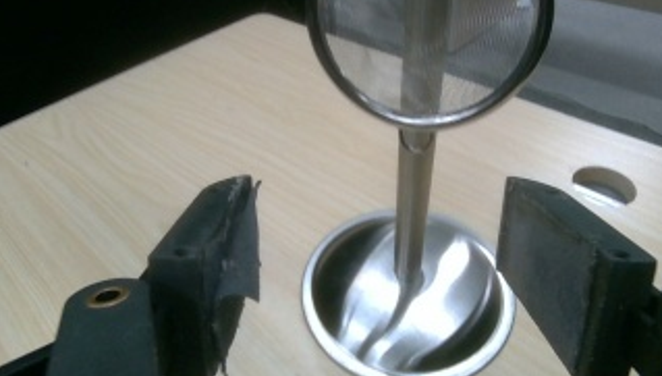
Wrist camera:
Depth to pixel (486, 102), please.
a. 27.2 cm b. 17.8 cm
b

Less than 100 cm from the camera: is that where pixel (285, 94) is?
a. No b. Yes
b

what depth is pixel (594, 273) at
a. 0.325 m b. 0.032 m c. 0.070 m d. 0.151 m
c

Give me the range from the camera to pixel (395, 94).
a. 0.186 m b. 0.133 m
a

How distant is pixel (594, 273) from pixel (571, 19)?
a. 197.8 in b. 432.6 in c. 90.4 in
c

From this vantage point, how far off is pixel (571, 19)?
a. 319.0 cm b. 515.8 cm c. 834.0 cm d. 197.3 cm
d

